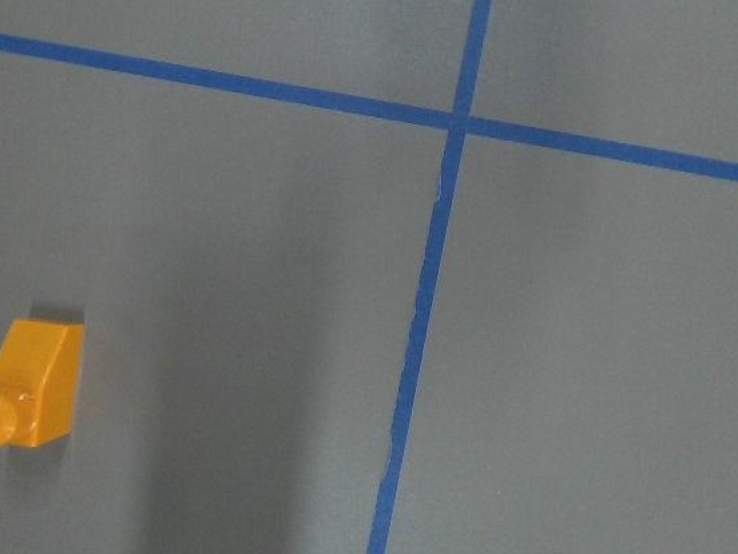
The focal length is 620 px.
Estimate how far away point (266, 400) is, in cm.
35.6
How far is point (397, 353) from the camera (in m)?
0.355
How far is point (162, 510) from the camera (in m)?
0.357
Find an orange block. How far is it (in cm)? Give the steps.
Location: (24, 408)
Edge pixels: (16, 445), (31, 320)
Apparent size = √((31 − 16)² + (445 − 320)²) = 126 px
True size ≈ 6.7 cm
Depth = focal length × true size / apparent size = 620 × 6.7 / 126 = 33.0 cm
